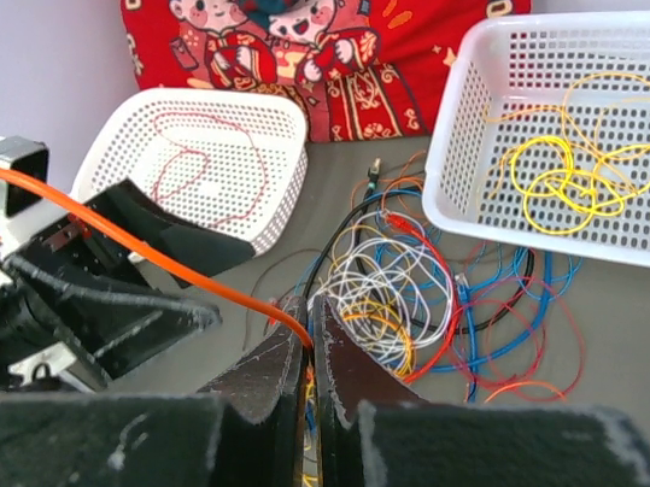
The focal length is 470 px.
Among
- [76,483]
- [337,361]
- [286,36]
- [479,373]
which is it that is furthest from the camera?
[286,36]

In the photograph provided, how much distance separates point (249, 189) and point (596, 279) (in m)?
0.470

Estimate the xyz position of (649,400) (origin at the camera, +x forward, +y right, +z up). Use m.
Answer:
(0.454, 0.314, -0.152)

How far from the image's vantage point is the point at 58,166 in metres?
0.781

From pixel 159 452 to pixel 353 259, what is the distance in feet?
1.905

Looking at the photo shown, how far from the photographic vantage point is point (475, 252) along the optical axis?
1.866 ft

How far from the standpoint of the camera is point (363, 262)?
0.605 meters

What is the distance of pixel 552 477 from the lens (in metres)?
0.031

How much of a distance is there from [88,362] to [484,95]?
0.522 m

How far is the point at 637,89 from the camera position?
545 mm

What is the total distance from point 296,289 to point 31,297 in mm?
373

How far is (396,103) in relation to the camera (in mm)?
621

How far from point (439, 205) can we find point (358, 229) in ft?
0.484

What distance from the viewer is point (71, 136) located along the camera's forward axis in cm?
78.6

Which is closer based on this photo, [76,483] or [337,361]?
[76,483]

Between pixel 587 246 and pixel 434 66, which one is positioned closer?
pixel 587 246

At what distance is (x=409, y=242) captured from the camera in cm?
59.5

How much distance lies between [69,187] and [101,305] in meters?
0.633

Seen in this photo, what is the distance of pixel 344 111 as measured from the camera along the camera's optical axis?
25.99 inches

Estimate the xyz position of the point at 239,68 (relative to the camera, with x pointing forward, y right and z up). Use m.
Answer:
(0.664, -0.121, 0.248)

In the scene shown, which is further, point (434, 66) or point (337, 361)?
point (434, 66)

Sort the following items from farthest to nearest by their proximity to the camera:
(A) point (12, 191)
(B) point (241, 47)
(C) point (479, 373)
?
(B) point (241, 47)
(C) point (479, 373)
(A) point (12, 191)

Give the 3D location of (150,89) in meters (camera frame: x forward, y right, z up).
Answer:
(0.753, -0.281, 0.247)
